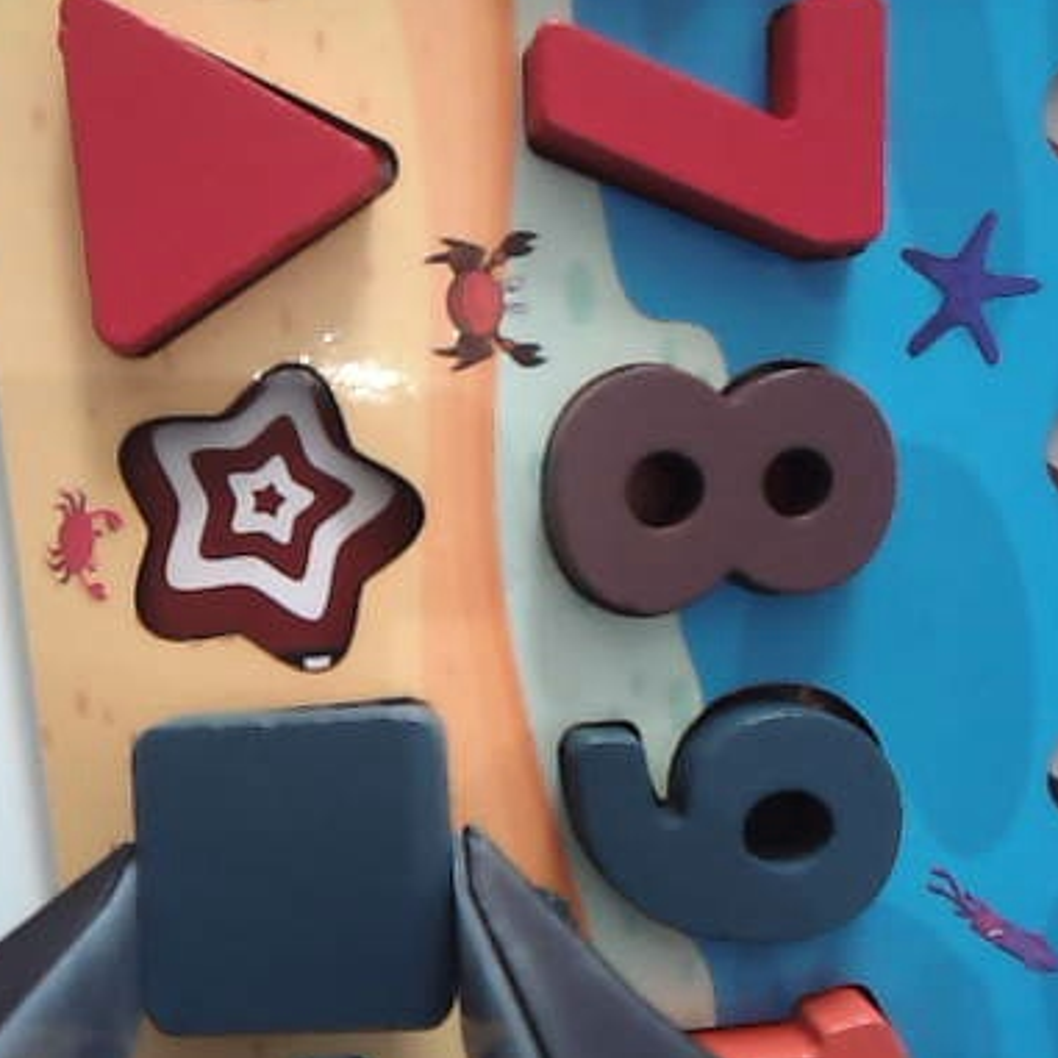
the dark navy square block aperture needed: 3.0 cm
